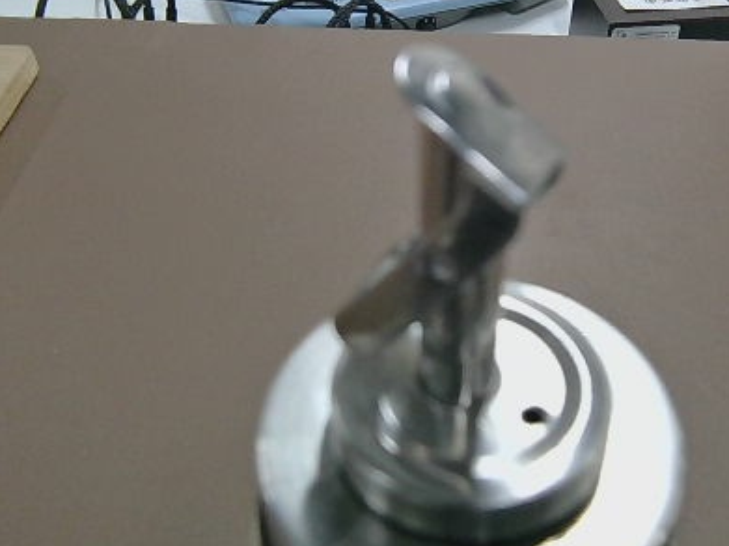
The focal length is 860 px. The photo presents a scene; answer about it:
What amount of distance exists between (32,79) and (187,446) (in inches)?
9.90

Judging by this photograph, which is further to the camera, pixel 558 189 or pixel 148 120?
pixel 148 120

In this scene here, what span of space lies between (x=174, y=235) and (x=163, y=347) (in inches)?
2.44

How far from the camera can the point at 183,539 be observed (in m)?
0.28

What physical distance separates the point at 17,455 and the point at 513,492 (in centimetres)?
21.7

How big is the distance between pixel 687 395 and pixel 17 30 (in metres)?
0.41

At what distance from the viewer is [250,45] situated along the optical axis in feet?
1.60

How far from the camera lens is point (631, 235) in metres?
0.37

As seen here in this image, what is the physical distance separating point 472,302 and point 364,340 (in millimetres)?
23

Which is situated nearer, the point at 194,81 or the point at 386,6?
the point at 194,81

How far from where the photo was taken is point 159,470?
29.4 cm

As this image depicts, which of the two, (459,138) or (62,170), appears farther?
(62,170)

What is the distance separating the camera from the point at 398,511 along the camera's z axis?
0.14 m

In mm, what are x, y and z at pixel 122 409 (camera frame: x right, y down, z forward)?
(-83, 47, 312)

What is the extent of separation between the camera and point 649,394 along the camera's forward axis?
0.15m

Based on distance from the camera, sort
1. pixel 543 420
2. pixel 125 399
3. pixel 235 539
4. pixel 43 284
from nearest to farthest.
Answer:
pixel 543 420 → pixel 235 539 → pixel 125 399 → pixel 43 284

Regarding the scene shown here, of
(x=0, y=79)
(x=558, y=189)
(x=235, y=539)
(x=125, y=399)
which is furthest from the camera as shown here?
(x=0, y=79)

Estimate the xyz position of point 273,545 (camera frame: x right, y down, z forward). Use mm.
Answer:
(-15, 45, 149)

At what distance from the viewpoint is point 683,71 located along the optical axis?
0.46 m

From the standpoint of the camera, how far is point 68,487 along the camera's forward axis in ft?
0.96

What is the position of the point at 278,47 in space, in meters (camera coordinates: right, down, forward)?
(-0.048, -0.127, 0.485)

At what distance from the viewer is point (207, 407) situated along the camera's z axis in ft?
1.02

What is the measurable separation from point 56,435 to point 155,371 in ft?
0.12
